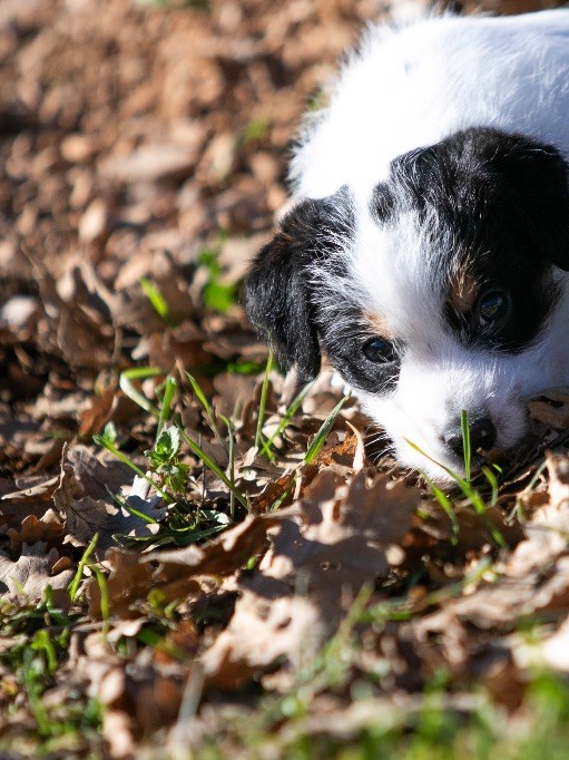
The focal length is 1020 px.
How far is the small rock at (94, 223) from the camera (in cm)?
626.0
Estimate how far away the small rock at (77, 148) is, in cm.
734.8
